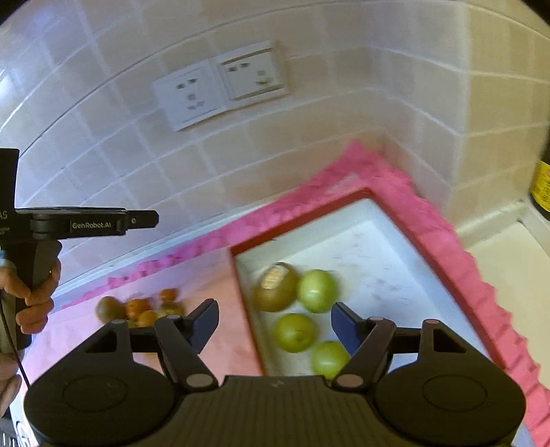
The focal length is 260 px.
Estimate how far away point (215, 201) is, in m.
0.44
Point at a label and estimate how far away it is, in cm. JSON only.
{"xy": [273, 276], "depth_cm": 31.4}
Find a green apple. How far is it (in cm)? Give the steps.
Position in the image: (316, 291)
Opposite edges: (314, 269), (320, 313)
Size in pixels = sqrt((320 - 314)^2 + (313 - 269)^2) = 44 px
True size: about 5.4 cm
Distance = focal length * true size / size in pixels = 260 * 5.4 / 44 = 31.9 cm
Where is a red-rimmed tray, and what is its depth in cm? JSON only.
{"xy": [447, 275], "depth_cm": 22.7}
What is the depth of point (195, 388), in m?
0.05
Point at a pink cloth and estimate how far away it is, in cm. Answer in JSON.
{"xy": [223, 337], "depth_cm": 32.9}
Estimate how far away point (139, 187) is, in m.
0.38
